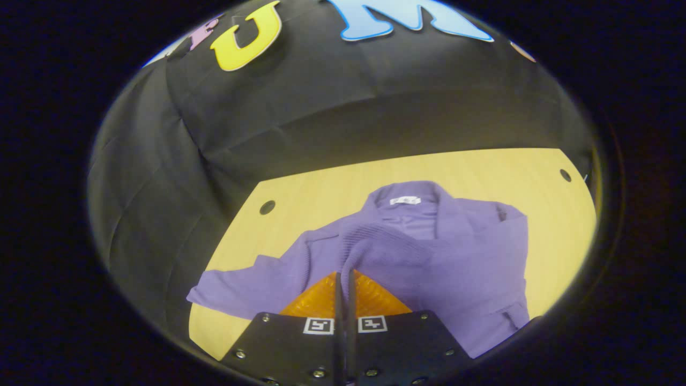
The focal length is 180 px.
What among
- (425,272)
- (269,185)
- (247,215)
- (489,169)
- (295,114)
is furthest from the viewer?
(269,185)

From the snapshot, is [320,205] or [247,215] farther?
[247,215]

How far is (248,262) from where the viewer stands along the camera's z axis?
0.315 meters

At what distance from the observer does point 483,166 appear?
309mm

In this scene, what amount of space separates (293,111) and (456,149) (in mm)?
445

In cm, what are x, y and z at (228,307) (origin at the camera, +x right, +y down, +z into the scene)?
(-21.8, 23.6, 20.1)

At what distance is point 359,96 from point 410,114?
0.126m

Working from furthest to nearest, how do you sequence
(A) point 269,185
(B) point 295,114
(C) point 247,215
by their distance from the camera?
1. (A) point 269,185
2. (C) point 247,215
3. (B) point 295,114

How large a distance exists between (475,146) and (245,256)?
0.660m

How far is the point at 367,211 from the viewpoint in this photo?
11.64 inches

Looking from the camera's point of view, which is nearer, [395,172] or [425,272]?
[425,272]

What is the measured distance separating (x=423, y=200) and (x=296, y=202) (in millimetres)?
296

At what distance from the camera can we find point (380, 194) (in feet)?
1.043

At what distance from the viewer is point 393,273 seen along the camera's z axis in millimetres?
180

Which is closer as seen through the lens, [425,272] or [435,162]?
[425,272]

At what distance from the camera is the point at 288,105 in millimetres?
369

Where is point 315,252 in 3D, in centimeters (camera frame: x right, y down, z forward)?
(-4.8, 10.7, 28.0)

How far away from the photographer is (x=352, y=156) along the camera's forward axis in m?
0.461

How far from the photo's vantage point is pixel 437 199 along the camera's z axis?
0.873 feet

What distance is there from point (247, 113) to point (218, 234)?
2.347 feet

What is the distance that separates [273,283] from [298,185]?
1.043 ft

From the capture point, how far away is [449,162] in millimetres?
360

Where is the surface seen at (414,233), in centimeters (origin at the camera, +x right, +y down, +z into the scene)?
(11.2, 6.5, 25.1)
